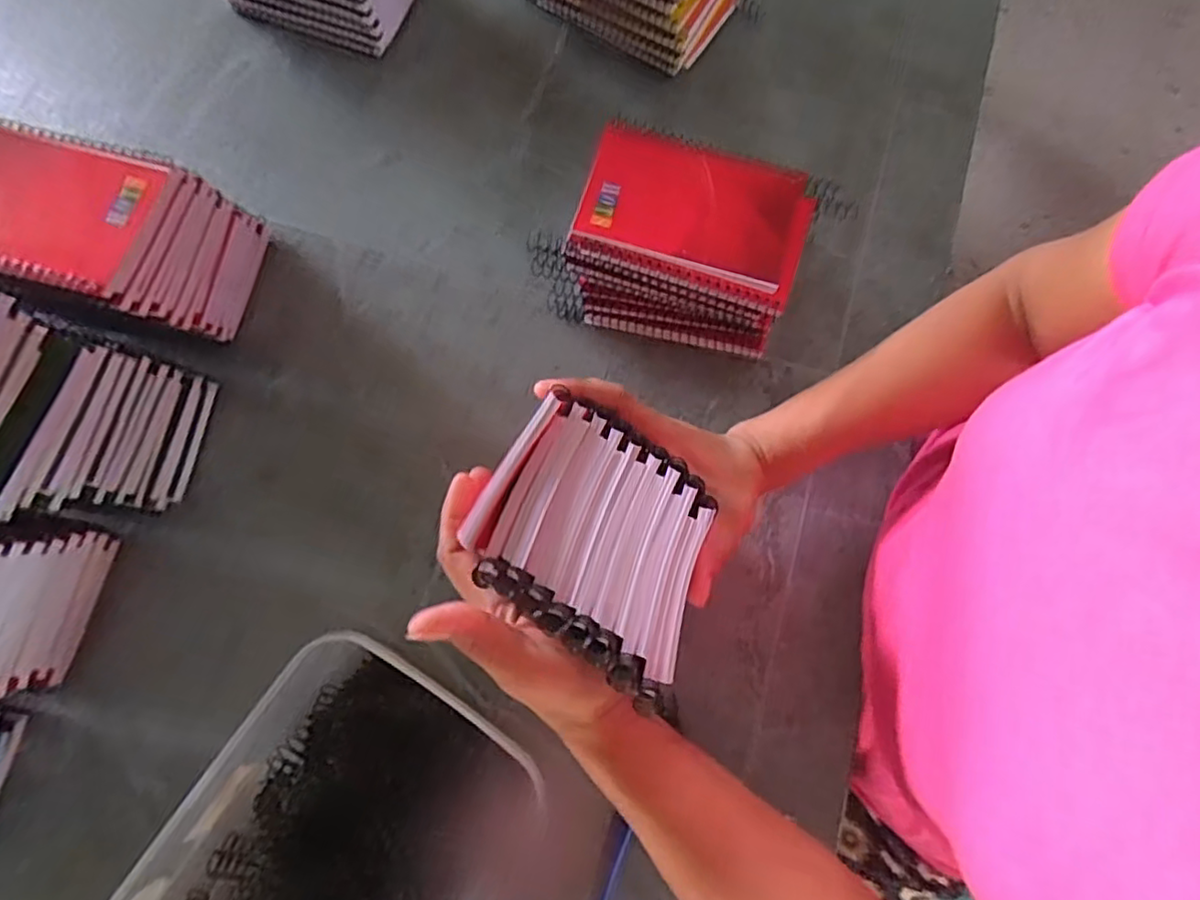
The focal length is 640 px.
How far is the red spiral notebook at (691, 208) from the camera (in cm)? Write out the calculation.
Edges: (586, 178), (803, 249)
Physical span ≈ 14.0 cm
Span in the image = √((803 − 586)² + (249 − 178)²) = 228 px
Depth = focal length × physical span ÷ span in the image = 640 × 14.0 ÷ 228 = 39.3 cm
